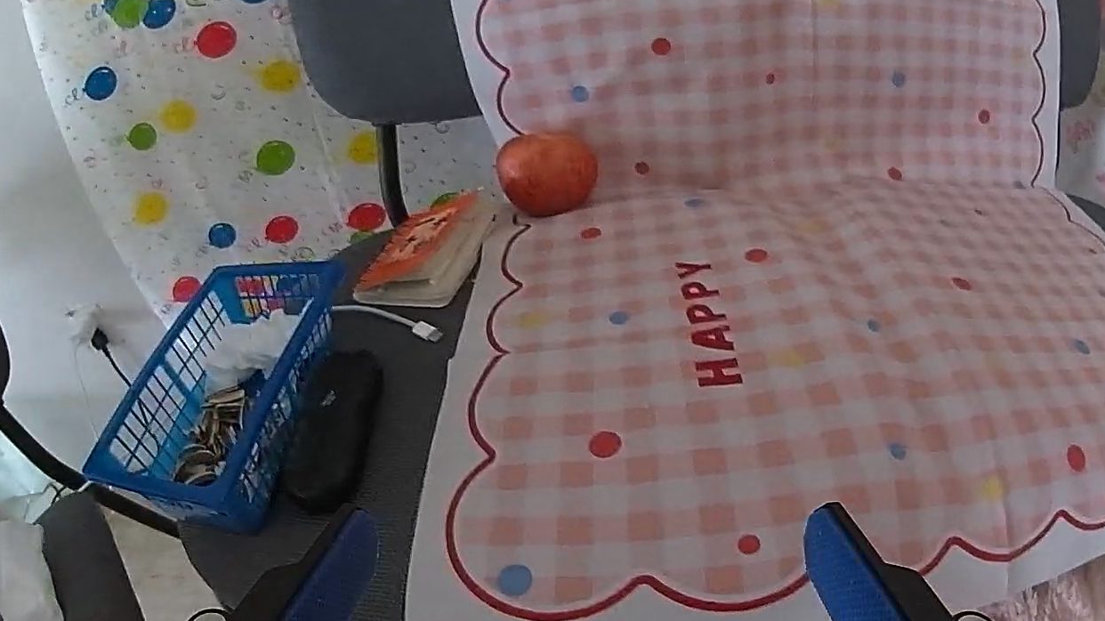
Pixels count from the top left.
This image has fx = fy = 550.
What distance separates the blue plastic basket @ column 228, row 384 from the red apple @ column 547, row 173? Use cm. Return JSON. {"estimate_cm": 27}
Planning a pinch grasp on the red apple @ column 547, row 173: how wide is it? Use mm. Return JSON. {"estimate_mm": 81}
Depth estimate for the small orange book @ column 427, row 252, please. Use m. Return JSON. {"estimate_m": 0.36}
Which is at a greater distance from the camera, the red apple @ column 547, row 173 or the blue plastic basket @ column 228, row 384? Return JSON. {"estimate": "red apple"}
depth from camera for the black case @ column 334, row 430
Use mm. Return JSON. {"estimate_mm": 257}
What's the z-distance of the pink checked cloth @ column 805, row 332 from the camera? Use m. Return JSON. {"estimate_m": 0.28}
